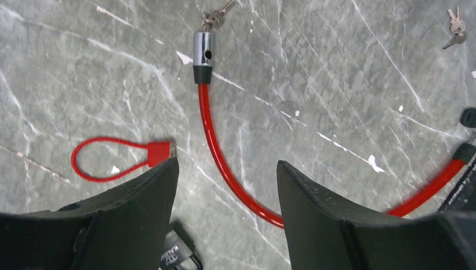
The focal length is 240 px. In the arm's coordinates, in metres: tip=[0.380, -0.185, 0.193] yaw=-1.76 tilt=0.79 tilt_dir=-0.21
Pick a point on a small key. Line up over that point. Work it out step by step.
Small key: at (458, 39)
Going straight down, the gripper lands at: (231, 136)
Gap right in the image ≈ 0.295 m
Gap up in the image ≈ 0.128 m
Image right, in the arm's axes = (cos(yaw), sin(yaw)) = (cos(-1.76), sin(-1.76)) = (-0.188, -0.982)
Image up, in the arm's axes = (-sin(yaw), cos(yaw)) = (0.982, -0.188)
Move = gap right * image right + gap up * image up = 0.295 * (-0.188, -0.982) + 0.128 * (0.982, -0.188) = (0.070, -0.314) m
New position = tip + move = (0.380, -0.185) + (0.070, -0.314) = (0.450, -0.499) m
Distance to move = sqrt(0.070^2 + (-0.314)^2) = 0.322 m
Already lined up (within 0.02 m)? 0.322 >= 0.02, so no
